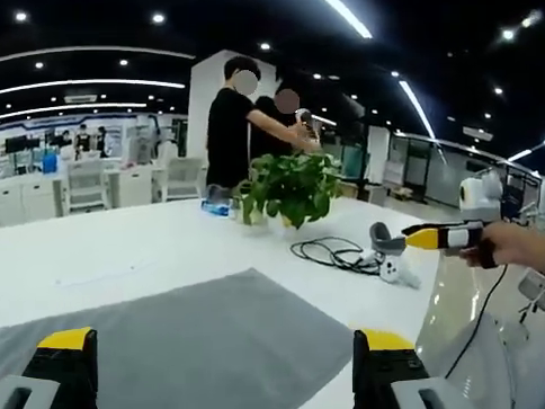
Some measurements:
**From where this photo was taken, how far away is the grey towel at pixel x=164, y=362?
a. 0.27 m
b. 0.18 m
c. 0.39 m**
a

**Not the pixel distance, the real one: how far is the grey towel at pixel x=164, y=362 from the white table at pixel x=108, y=260?
a. 0.38 m
b. 0.10 m
c. 0.73 m
d. 0.20 m**
a

**Straight-line distance, the spot at pixel x=92, y=154 to the spot at pixel x=282, y=30?
a. 3.20 m
b. 6.29 m**
a

**Say how far the spot at pixel x=139, y=54 is from the spot at pixel x=70, y=147.
a. 4.67 m
b. 10.16 m
c. 2.14 m**
c

**How far does the spot at pixel x=62, y=88 lie from the point of view of this shot?
a. 3.49 m
b. 0.92 m
c. 1.79 m**
a

**Out of the spot at pixel x=394, y=236 and the white table at pixel x=108, y=260, which one is the farther away?
a. the white table at pixel x=108, y=260
b. the spot at pixel x=394, y=236**
b

